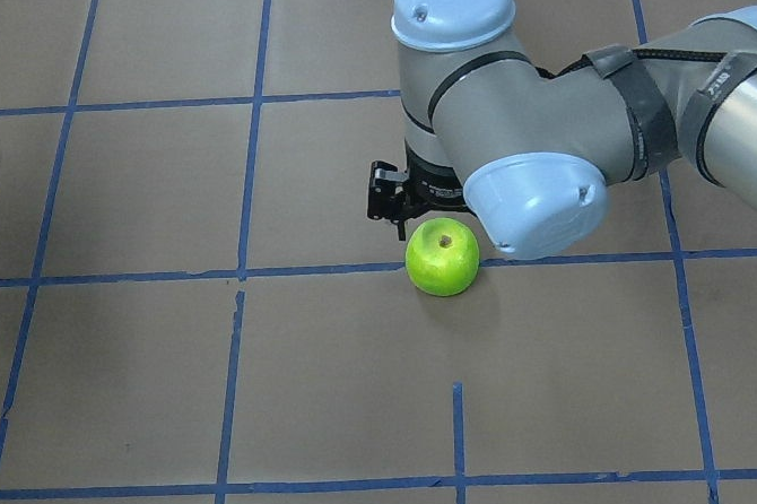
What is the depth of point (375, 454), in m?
0.80
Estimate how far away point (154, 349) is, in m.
0.86
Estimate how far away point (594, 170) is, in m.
0.45
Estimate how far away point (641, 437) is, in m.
0.80
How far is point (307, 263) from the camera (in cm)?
89.8
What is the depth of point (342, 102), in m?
0.99
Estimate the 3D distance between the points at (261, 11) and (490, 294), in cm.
50.6
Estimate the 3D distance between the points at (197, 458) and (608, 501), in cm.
41.7
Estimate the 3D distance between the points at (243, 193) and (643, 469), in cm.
54.6
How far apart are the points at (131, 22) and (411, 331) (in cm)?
58.7
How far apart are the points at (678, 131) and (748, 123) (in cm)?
5.4
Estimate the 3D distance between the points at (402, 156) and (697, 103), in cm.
53.4
